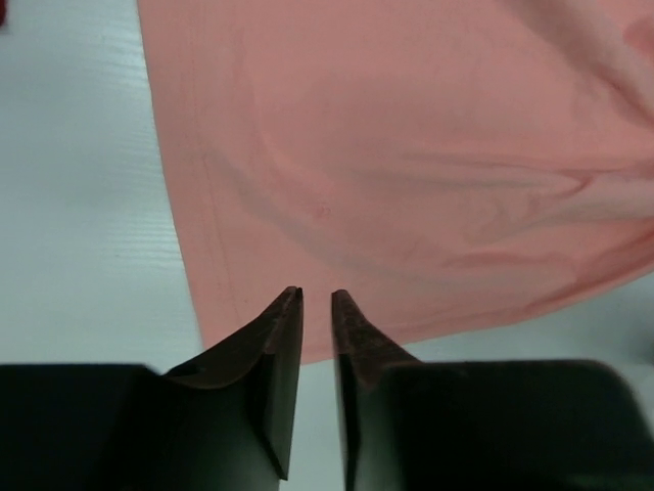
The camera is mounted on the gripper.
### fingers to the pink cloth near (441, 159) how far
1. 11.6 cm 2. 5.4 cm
1.

